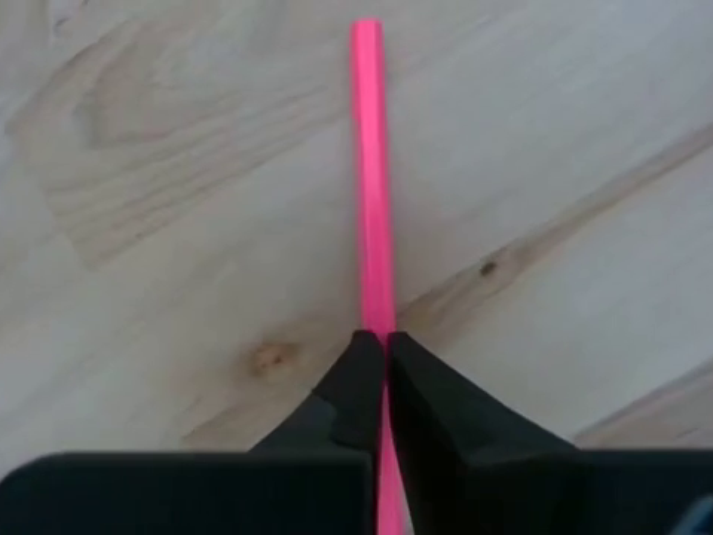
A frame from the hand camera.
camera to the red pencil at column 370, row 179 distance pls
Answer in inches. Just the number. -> 4.3
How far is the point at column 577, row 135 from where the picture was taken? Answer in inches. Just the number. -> 4.3
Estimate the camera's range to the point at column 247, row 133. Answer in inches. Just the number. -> 4.4
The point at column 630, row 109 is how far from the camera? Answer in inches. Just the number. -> 4.3
